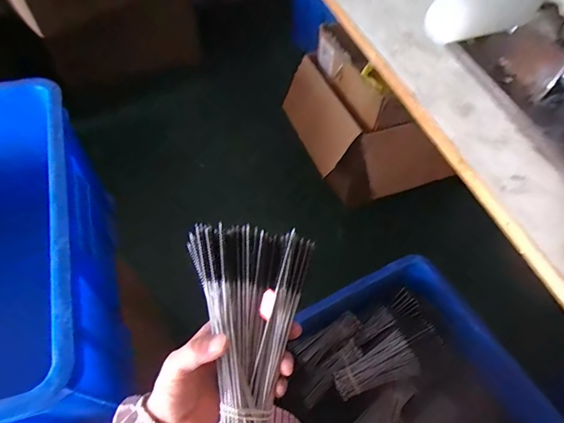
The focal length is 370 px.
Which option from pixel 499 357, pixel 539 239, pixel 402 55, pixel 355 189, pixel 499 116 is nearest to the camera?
pixel 539 239

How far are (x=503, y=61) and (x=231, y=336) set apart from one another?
36.1 cm

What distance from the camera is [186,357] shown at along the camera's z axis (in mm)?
284

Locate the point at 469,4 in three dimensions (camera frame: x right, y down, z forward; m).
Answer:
(0.114, -0.125, 0.230)

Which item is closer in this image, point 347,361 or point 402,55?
point 402,55

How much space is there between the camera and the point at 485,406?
1.971ft

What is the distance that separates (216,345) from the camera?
0.916 ft

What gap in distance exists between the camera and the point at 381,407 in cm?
62.3

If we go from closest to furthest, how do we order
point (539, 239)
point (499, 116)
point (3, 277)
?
point (539, 239) → point (499, 116) → point (3, 277)

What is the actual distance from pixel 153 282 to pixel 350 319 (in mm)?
369

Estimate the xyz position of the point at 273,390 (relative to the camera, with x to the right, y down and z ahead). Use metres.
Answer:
(-0.007, 0.157, 0.316)

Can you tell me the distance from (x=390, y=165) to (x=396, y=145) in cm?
5.0

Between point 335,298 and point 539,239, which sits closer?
point 539,239

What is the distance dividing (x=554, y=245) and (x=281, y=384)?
0.24 meters

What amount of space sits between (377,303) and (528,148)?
47.4 cm

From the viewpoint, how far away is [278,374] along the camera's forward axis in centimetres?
32.1

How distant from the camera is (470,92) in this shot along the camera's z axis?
352 millimetres

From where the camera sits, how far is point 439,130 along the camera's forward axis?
1.083 ft

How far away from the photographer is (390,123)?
841 millimetres

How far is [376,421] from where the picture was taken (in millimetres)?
607

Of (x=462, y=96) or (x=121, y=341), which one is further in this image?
(x=121, y=341)

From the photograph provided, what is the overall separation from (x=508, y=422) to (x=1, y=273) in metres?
0.94

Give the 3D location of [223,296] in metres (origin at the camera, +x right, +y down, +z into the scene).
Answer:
(-0.054, 0.078, 0.334)
